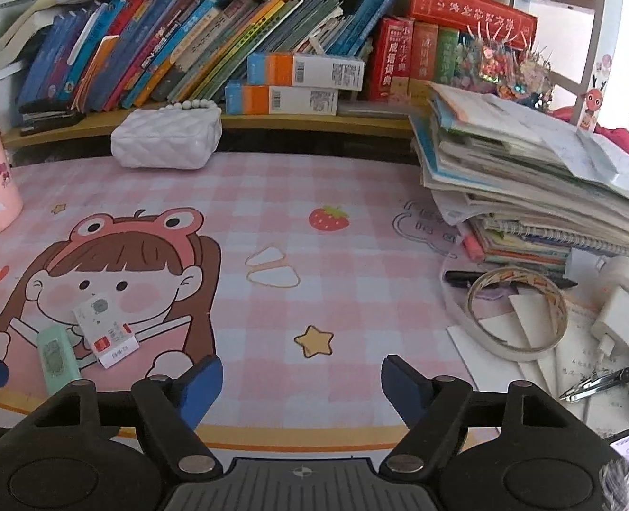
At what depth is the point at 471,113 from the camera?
25.0cm

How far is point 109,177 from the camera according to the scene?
1.249ft

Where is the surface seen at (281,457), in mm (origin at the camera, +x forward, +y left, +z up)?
(167, 17, -108)

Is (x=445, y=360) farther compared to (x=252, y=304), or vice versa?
(x=252, y=304)

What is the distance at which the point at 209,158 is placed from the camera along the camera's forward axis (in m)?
0.42

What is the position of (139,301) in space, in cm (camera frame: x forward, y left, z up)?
(24.0, 13.1, -3.3)

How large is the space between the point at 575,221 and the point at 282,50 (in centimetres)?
41.2

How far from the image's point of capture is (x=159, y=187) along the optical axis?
364mm

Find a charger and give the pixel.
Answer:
(616, 318)

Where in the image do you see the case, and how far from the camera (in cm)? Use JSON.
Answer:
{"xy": [58, 360], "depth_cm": 17.1}

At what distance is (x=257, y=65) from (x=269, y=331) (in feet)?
1.11

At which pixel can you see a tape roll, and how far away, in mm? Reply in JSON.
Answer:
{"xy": [517, 318], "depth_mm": 246}

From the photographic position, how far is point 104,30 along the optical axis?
383 millimetres

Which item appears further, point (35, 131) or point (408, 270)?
point (35, 131)

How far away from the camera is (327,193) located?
369mm

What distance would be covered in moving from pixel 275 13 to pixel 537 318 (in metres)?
0.47

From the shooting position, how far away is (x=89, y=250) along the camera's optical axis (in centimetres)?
27.8

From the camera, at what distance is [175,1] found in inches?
14.47

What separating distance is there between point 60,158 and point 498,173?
58.9 cm

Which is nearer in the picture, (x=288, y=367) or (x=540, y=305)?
(x=288, y=367)
